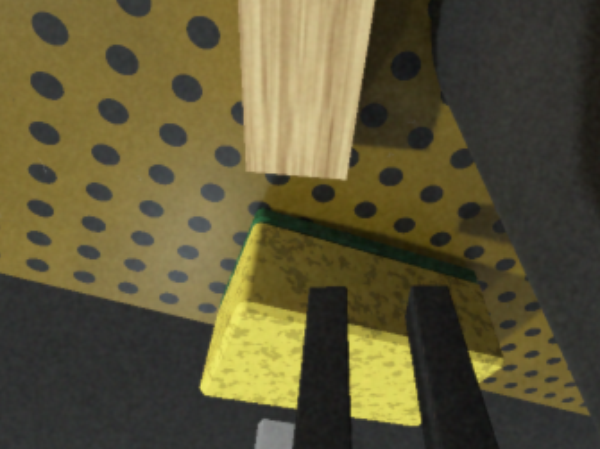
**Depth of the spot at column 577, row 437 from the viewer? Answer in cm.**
approximately 196.0 cm

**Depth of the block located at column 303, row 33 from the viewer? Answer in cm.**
approximately 7.5 cm

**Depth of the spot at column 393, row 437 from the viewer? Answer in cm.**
approximately 199.5 cm

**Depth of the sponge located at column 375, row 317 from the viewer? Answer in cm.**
approximately 12.2 cm

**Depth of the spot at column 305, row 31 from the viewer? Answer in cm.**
approximately 7.5 cm

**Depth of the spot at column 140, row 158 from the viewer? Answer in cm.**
approximately 12.8 cm

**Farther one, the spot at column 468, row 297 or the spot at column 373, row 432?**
the spot at column 373, row 432

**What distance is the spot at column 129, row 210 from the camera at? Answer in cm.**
approximately 14.4 cm

